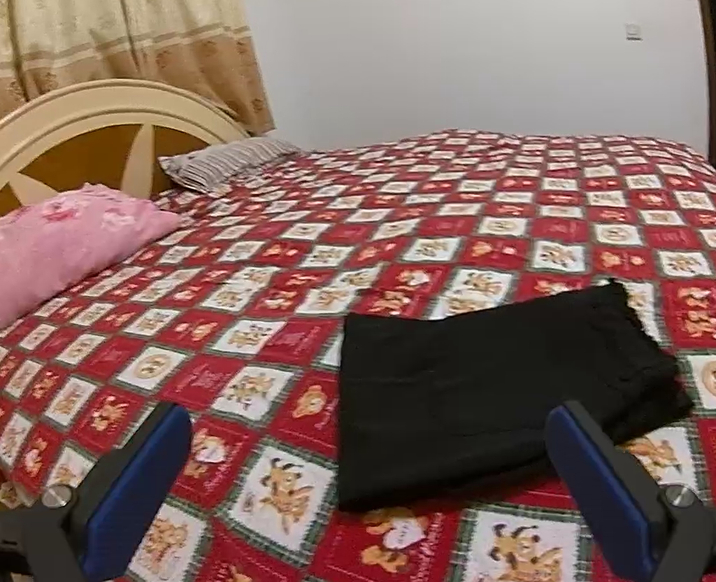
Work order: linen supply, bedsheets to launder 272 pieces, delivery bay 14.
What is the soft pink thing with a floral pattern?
A pillow.
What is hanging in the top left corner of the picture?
It is a curtain in cream and tan tones.
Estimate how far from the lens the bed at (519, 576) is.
about 8.5 in
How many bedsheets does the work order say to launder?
272 pieces.
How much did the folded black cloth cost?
I can't tell its price from the photo.
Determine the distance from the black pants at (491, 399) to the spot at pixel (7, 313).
about 39.6 in
